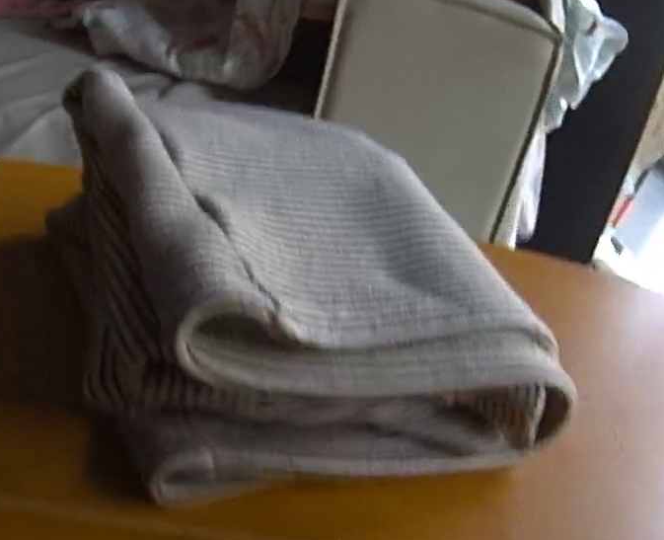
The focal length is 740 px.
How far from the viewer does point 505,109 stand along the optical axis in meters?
0.791

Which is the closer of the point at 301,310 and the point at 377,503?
the point at 301,310

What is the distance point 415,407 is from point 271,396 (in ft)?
0.182

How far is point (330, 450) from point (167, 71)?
2.452 feet

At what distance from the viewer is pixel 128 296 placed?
8.19 inches

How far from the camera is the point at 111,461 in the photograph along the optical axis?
22.3cm

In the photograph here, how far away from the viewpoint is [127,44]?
0.902 m

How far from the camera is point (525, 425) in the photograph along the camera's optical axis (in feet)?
0.823

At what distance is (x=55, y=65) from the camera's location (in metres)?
0.878

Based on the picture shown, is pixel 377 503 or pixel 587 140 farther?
pixel 587 140

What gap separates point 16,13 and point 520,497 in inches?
44.58

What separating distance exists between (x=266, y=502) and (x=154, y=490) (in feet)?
0.128

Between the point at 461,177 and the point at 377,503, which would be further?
the point at 461,177

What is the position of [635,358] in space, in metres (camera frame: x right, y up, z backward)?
(0.168, -0.043, -0.383)

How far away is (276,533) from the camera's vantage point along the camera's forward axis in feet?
0.699

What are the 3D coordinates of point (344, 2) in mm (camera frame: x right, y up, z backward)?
(17, 286, -751)

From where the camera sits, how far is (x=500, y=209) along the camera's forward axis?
2.785 ft

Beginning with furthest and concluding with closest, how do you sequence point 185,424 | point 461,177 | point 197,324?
point 461,177, point 185,424, point 197,324

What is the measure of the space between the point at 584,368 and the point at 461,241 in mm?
123

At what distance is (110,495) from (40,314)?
0.106 meters

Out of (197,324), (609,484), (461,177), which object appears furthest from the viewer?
(461,177)

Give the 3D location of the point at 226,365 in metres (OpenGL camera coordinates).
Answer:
(-0.028, -0.025, -0.193)

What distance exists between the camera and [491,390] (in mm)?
243
